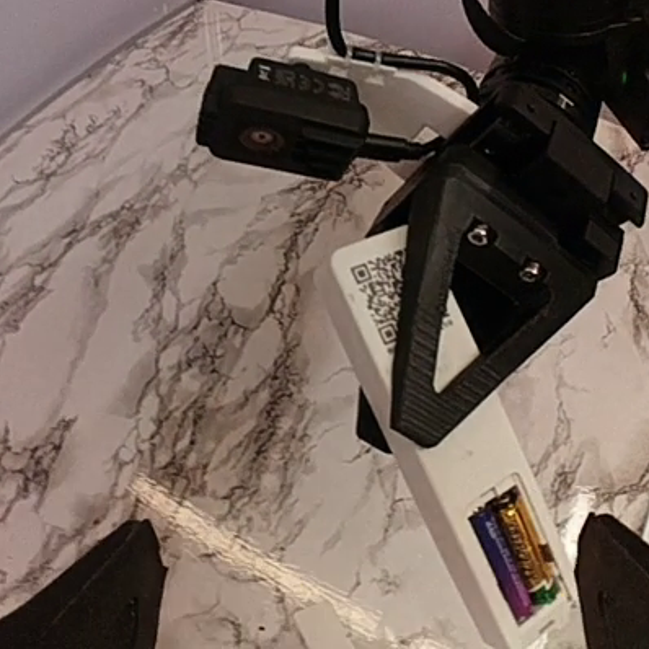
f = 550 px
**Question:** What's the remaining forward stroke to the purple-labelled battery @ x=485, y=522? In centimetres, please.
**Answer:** Around 4.8 centimetres.

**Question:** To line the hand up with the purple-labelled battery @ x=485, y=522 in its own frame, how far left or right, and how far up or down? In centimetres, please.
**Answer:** Right by 3.7 centimetres / down by 4.9 centimetres.

